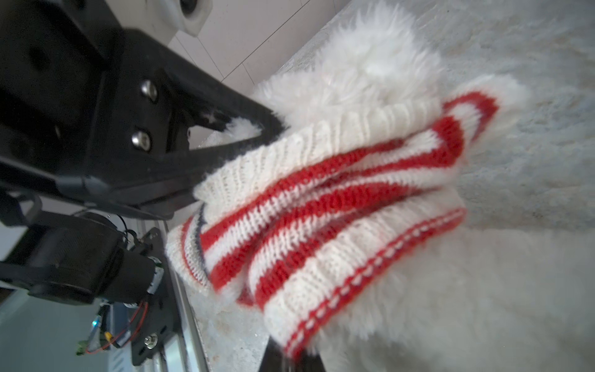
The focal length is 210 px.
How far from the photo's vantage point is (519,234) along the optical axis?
17.4cm

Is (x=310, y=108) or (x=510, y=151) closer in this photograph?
(x=310, y=108)

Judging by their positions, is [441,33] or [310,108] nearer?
[310,108]

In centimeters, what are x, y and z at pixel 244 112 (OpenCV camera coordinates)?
(-2.0, -3.8, 9.7)

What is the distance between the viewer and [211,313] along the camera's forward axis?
0.867 ft

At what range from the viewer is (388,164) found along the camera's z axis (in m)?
0.070

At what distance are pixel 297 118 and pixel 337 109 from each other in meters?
0.020

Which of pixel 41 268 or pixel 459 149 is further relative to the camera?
pixel 41 268

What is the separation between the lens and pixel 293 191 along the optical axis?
0.073 meters

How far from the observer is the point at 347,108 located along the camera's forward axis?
81 mm

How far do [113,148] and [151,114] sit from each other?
21mm

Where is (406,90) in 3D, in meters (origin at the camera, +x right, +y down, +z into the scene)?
(0.046, -0.040, 0.081)

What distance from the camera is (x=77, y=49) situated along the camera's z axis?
0.074 metres

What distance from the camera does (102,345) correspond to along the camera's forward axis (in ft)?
0.960

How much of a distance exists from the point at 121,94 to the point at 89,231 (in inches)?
9.28

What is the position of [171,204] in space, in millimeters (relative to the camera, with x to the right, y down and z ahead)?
(-59, 2, 107)

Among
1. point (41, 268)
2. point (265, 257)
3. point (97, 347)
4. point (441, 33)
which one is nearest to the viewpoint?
point (265, 257)

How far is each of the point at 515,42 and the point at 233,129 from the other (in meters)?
0.391

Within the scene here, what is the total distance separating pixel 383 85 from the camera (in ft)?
0.272

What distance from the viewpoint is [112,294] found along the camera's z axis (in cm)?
26.7

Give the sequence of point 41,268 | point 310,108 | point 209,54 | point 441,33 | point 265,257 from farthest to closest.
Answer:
point 209,54 > point 441,33 > point 41,268 > point 310,108 > point 265,257

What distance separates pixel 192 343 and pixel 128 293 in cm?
11.3

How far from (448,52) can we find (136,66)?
40.5cm
